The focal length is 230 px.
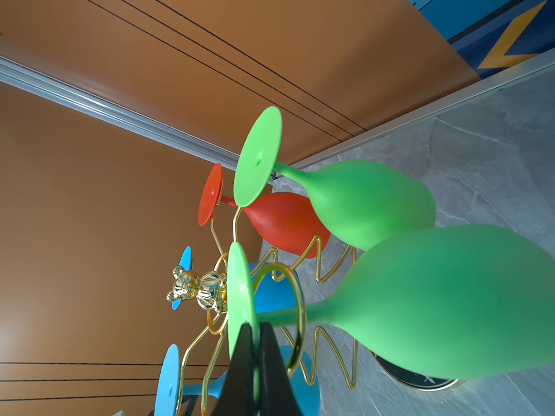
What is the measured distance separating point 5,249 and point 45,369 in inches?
11.36

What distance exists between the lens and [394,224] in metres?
0.20

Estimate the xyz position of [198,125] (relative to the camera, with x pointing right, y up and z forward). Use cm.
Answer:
(-23.2, 22.5, 65.6)

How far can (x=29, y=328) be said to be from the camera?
1.690 ft

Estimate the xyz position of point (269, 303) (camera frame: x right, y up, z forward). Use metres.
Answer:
(-0.013, -0.123, 0.326)

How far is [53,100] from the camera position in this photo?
1.846 feet

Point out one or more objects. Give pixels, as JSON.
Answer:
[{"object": "green wine glass", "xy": [453, 299]}]

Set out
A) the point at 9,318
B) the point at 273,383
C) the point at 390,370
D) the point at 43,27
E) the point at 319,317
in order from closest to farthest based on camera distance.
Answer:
the point at 273,383 < the point at 319,317 < the point at 390,370 < the point at 43,27 < the point at 9,318

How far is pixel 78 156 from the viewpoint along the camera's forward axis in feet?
1.93

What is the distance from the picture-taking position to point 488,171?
0.33 metres

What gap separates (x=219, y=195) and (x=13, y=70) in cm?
71.1

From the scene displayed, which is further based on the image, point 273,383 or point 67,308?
point 67,308

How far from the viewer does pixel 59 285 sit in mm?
550

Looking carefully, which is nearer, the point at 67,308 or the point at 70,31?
the point at 70,31

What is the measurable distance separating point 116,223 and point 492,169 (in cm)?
79.4

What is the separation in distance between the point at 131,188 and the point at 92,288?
0.27 meters

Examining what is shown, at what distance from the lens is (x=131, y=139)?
65.9cm

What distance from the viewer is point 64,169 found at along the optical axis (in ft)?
1.87
